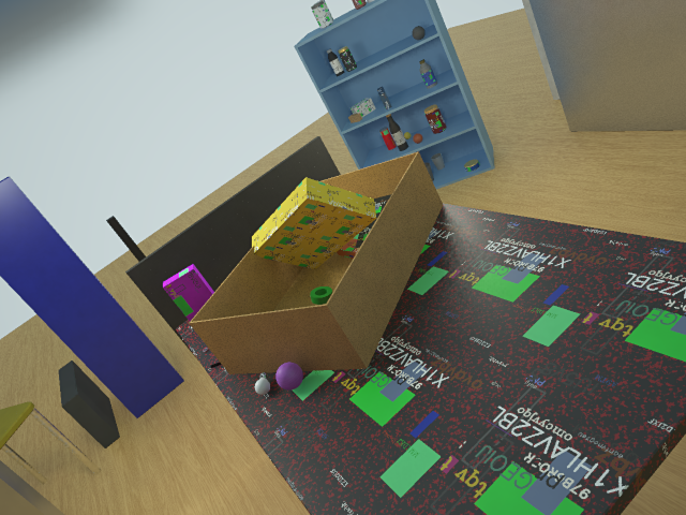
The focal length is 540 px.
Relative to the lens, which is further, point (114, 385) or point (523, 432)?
point (114, 385)

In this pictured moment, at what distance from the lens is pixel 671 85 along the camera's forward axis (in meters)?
2.34

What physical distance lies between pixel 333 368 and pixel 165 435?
1.64 m

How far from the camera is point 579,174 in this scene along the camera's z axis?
2554mm

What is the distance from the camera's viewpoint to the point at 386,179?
1.51 m

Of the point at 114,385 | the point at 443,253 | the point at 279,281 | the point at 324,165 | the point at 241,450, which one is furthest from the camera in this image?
the point at 114,385

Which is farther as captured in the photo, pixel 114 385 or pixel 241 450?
pixel 114 385

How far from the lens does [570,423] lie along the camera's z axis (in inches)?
29.94

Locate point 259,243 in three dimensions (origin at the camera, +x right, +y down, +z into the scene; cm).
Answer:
(-21.6, -3.8, 140.5)

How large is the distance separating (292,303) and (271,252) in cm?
14.5

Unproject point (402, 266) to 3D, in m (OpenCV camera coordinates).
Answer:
(0.138, 0.021, 1.252)

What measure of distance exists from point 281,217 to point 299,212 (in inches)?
2.71

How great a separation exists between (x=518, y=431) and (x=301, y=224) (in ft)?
2.37

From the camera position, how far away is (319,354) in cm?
110.6

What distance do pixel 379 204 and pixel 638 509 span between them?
0.96m

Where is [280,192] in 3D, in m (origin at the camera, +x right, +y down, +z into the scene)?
(-0.216, -0.223, 1.860)

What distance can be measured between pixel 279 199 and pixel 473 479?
4.197ft

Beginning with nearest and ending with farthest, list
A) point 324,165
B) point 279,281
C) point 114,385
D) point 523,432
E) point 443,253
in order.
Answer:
point 523,432 → point 443,253 → point 279,281 → point 324,165 → point 114,385

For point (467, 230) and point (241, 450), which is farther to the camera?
point (241, 450)

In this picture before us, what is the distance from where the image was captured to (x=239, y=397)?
1.20 metres

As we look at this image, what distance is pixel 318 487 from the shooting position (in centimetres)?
88.4

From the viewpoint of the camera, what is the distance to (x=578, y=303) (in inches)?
37.10

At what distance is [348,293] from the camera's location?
3.485 ft
